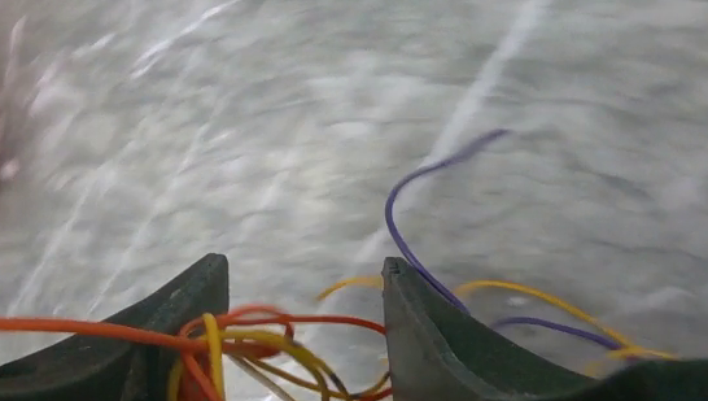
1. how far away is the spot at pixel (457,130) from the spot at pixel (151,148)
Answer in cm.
11.3 centimetres
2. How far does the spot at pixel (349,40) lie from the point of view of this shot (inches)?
7.7 inches
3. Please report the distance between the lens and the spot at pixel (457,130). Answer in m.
0.188 metres
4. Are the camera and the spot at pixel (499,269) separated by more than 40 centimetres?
No
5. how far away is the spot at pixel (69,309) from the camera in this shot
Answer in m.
0.215 metres
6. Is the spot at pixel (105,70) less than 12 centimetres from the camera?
No
